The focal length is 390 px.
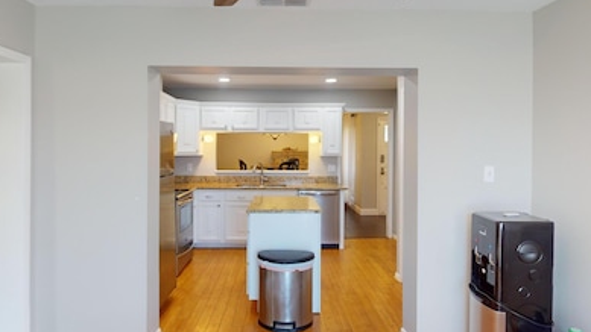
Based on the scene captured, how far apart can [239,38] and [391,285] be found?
301 centimetres

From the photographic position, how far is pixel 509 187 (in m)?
2.82

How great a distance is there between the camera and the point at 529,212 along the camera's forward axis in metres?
2.84

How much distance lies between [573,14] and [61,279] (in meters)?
3.71

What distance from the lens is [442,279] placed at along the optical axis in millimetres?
2855

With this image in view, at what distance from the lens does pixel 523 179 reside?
2818 mm

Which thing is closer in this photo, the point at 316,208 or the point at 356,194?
the point at 316,208

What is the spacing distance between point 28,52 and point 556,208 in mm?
3579

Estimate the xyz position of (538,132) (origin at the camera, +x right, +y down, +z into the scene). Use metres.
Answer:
(1.65, -0.24, 2.74)

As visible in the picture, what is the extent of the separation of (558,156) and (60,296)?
343 centimetres

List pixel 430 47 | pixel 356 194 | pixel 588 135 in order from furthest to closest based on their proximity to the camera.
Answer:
pixel 356 194, pixel 430 47, pixel 588 135

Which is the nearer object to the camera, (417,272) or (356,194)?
(417,272)

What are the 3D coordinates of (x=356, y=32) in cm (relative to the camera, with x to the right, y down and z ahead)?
(42, -94, 274)

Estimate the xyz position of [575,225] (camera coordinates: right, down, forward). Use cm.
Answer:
(165, 34, 242)

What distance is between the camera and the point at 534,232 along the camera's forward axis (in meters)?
2.36

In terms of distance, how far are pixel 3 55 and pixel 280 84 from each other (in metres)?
3.71

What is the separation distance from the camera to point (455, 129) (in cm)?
279

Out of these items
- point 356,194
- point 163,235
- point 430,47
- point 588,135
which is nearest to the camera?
point 588,135

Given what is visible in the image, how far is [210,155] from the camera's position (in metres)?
6.16

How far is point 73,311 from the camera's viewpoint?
2720mm

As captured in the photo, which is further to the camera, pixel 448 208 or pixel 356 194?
pixel 356 194

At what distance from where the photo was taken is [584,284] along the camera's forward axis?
7.75 feet

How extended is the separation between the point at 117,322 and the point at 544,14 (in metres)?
3.57
